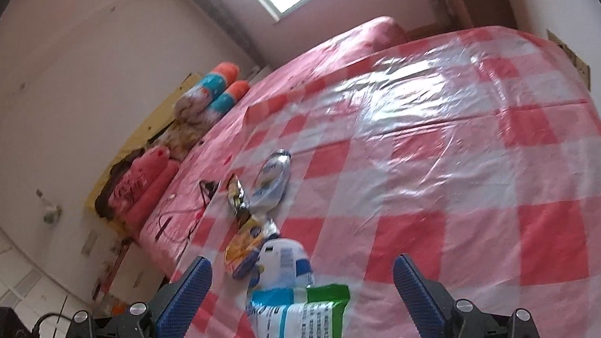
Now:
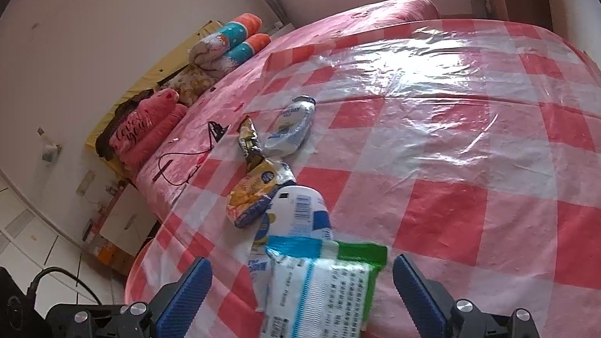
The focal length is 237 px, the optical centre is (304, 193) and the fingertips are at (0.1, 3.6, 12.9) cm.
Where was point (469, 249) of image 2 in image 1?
[431, 272]
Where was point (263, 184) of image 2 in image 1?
[252, 238]
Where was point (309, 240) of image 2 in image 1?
[283, 290]
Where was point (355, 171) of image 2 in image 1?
[328, 216]
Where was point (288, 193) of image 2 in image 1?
[272, 247]
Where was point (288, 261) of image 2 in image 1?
[267, 310]
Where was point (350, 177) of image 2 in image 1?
[324, 223]
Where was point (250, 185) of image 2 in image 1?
[242, 240]
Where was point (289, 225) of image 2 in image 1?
[276, 274]
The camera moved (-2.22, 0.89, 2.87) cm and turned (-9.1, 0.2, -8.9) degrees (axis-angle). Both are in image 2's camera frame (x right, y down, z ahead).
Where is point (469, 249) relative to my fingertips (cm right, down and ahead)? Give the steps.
In image 1: (431, 272)
Lens distortion: too large to triangulate
Estimated depth ≈ 11.3 cm
Right of the camera ≈ 9.8 cm
Down from the camera ≈ 3.3 cm
From the fingertips = (right, down, depth) - fingertips = (9.8, 3.3, 11.3) - (0.1, 3.6, 12.9) = (9.7, -0.3, -1.6) cm
Between the fingers? no
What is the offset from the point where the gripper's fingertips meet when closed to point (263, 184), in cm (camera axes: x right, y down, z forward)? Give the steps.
In image 1: (252, 238)
Lens distortion: too large to triangulate
Estimated depth ≈ 23.8 cm
Right of the camera = (x - centre x) × depth / focal length = (263 - 304) × 23.8 / 237 = -4.1 cm
Down from the camera = (y - centre y) × depth / focal length = (184 - 193) × 23.8 / 237 = -0.9 cm
From the fingertips = (right, down, depth) - fingertips = (-4.1, -0.9, 23.8) - (0.1, 3.6, 12.9) = (-4.2, -4.5, 10.9) cm
Between the fingers? no
